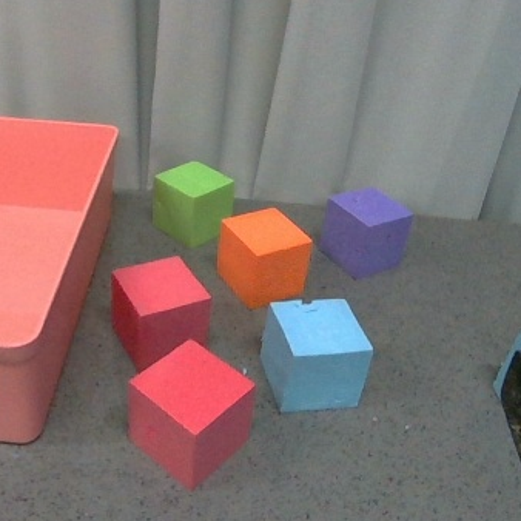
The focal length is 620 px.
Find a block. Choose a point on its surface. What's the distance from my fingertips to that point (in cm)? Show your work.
Where the fingertips would meet: pixel (246, 370), depth ≈ 10.2 cm
Block: pixel (190, 404), depth ≈ 38.5 cm
Forward = object depth - fingertip depth = 38.5 - 10.2 = 28.3 cm
Right of the fingertips ≈ -0.6 cm
Down from the fingertips ≈ 7.3 cm
Straight-line distance = sqrt(forward^2 + right^2 + down^2) = sqrt(28.3^2 + (-0.6)^2 + 7.3^2) = 29.2 cm
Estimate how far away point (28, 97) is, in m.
0.676
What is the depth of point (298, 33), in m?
0.599
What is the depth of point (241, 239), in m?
0.544
